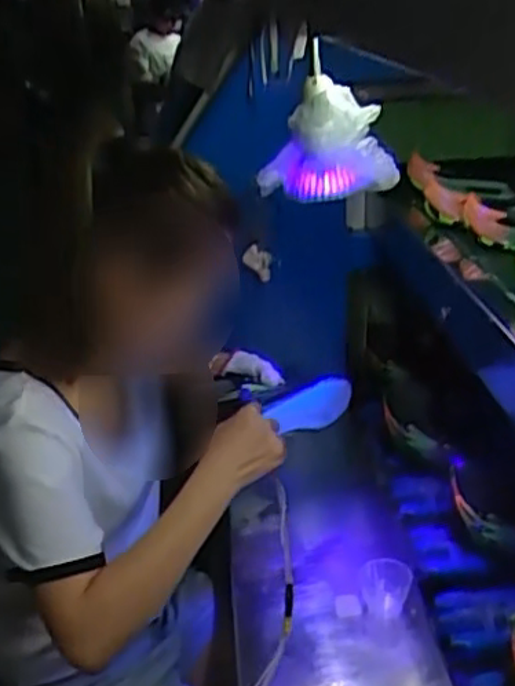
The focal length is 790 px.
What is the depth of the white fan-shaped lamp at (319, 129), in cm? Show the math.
Edges: (315, 36), (315, 202)
Physical size ≈ 16.2 cm
Apparent size = 202 - 36 = 166 px
Depth = focal length * physical size / apparent size = 790 * 16.2 / 166 = 77.1 cm
